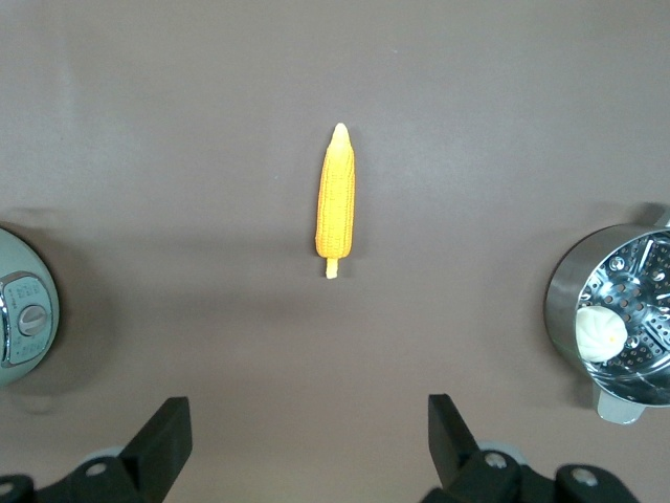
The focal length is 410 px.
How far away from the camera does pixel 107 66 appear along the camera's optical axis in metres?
0.556

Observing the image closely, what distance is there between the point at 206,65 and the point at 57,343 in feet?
1.560

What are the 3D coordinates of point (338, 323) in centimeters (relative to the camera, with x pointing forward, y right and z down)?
(60.3, 0.1, 10.4)

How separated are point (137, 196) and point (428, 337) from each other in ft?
1.552

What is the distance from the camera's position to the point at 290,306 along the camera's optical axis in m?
0.601

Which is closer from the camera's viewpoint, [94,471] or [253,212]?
[94,471]

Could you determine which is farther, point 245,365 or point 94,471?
point 245,365

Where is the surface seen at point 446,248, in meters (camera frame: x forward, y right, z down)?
(0.581, 0.156, -0.006)

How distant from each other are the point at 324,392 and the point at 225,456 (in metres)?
0.193

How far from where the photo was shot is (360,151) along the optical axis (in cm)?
56.4

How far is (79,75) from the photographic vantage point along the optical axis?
0.559 m

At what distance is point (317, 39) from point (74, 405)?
66.2 centimetres

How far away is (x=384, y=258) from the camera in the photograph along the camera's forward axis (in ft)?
1.924

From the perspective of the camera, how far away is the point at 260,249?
59.0cm

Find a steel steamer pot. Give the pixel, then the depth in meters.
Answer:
(618, 314), 0.586 meters

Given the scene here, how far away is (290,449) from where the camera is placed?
0.635 meters

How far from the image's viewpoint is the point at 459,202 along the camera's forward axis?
1.872 feet

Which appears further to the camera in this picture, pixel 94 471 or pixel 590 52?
pixel 590 52
